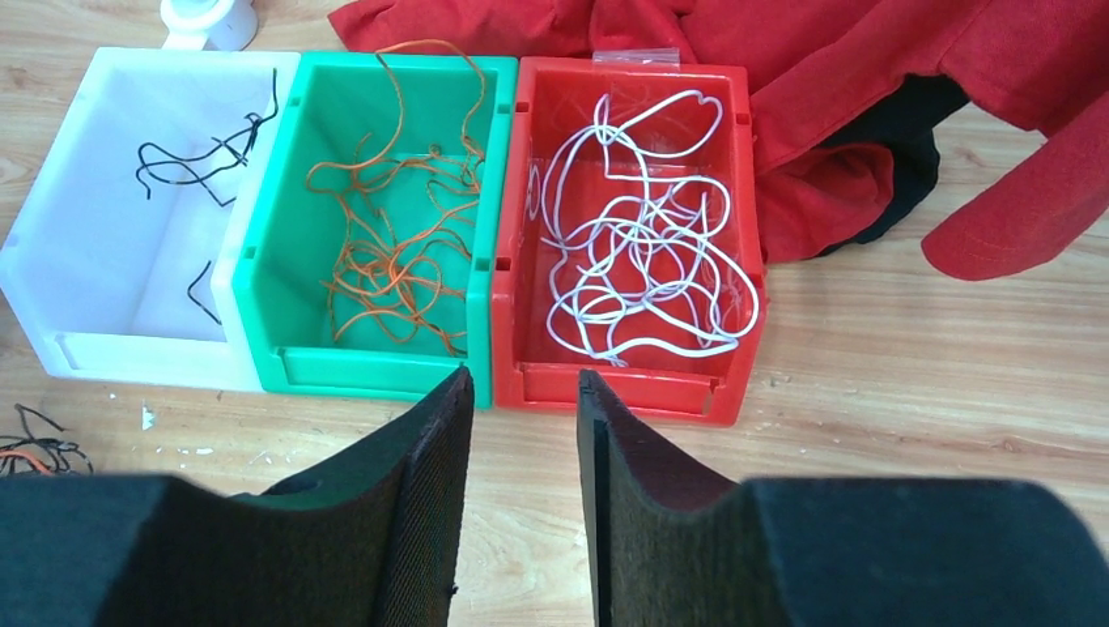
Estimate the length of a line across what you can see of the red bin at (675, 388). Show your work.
Real span ≈ 11.9 cm
Opposite edges: (500, 227), (760, 249)
Span in the image = √((760 - 500)² + (249 - 227)²) = 261 px
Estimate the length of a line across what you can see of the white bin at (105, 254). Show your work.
Real span ≈ 18.5 cm
Opposite edges: (122, 380), (162, 49)
Span in the image = √((162 - 122)² + (380 - 49)²) = 333 px
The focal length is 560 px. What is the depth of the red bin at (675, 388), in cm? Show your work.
Distance = focal length · real span / span in the image = 560 · 11.9 / 261 = 25.5 cm
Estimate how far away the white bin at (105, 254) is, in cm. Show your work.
Distance = focal length · real span / span in the image = 560 · 18.5 / 333 = 31.1 cm
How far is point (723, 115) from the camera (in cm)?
29.0
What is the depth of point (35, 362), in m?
0.336
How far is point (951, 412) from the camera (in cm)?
30.0
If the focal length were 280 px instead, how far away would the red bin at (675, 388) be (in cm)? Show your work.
Distance = focal length · real span / span in the image = 280 · 11.9 / 261 = 12.8 cm
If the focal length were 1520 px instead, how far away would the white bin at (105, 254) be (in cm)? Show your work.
Distance = focal length · real span / span in the image = 1520 · 18.5 / 333 = 84.4 cm
